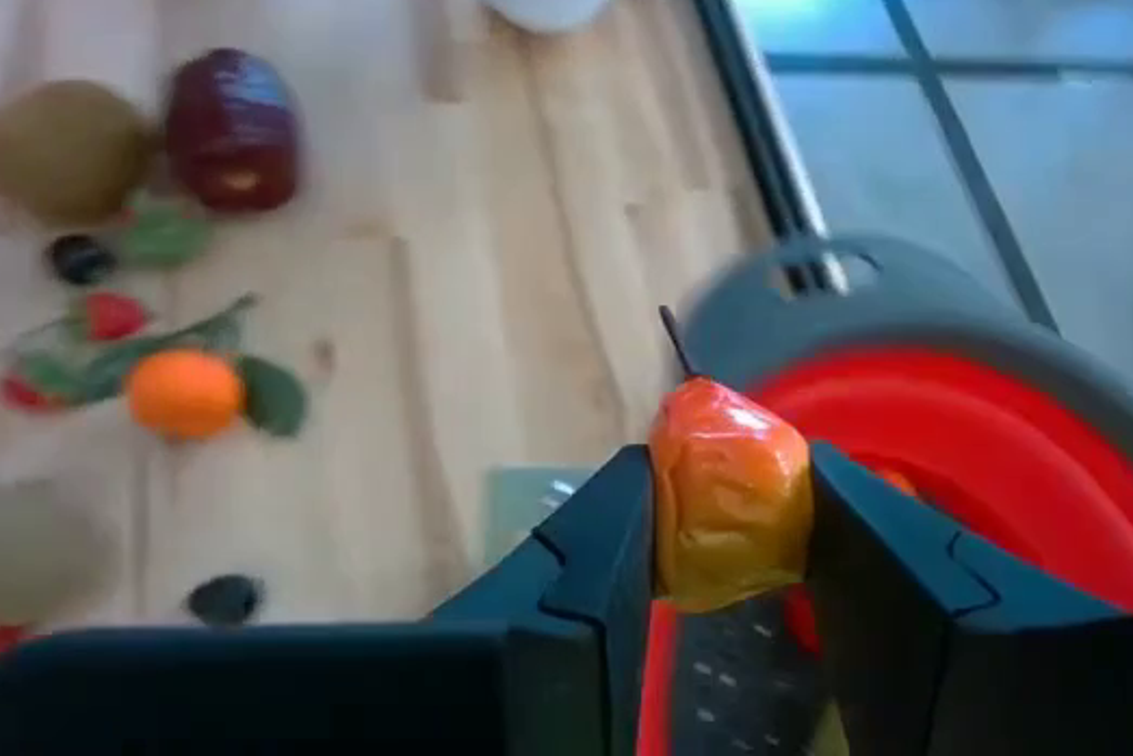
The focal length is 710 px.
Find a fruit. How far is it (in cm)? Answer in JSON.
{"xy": [728, 497], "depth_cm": 9.3}
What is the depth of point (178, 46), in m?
0.41
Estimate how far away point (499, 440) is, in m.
0.37
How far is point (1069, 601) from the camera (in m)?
0.06
